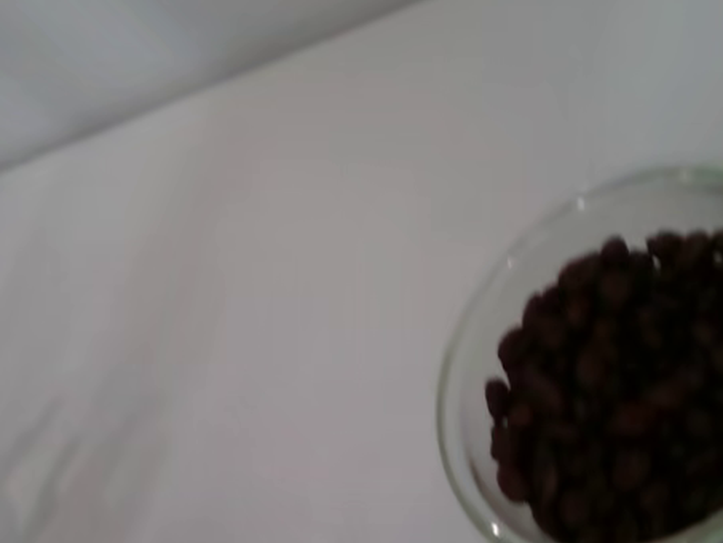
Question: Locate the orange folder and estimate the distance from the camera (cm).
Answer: Not visible

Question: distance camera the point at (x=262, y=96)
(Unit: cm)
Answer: 53.9 centimetres

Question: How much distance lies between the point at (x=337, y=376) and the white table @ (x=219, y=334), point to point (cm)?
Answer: 9.2 centimetres

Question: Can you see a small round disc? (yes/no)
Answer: No

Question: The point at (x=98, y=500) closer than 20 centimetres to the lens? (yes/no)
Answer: No

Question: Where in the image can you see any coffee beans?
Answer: (x=648, y=388)

